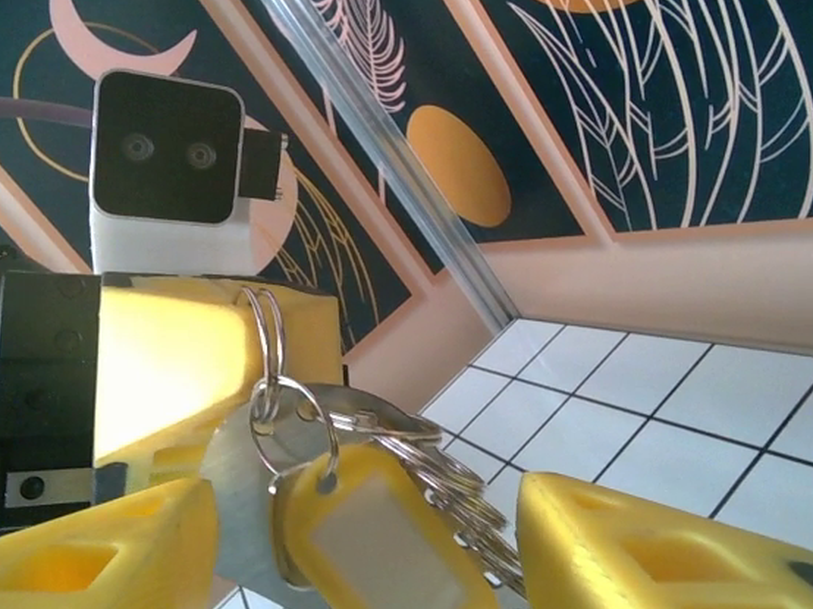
Can you tell me which way the gripper should slide sideways to line up with the keys @ [435, 464]?

right

the move from the yellow key tag @ [376, 536] to the keys @ [435, 464] in camera left/right, up/down, forward/back? (in centimetres) Positive means right and up and forward.

1.0, 1.0, 0.6

